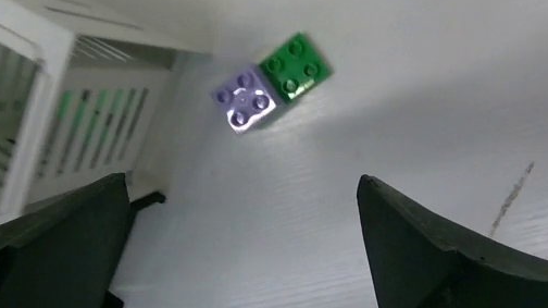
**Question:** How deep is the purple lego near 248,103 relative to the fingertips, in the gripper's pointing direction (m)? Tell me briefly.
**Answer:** Around 0.093 metres to go.

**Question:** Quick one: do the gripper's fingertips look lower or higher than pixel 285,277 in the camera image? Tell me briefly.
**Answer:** In the camera image, the gripper's fingertips appear higher than pixel 285,277.

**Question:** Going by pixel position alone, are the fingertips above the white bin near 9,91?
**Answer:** No.

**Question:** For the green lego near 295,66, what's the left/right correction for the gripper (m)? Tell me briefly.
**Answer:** Should be 0.028 metres to the right.

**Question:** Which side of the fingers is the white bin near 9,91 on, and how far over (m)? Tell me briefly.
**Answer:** Approximately 0.144 metres to the left.

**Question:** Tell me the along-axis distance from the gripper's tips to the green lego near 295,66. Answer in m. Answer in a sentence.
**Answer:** The green lego near 295,66 is 0.116 metres ahead.

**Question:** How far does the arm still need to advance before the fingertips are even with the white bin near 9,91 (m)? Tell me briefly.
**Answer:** Looks like 0.099 metres.

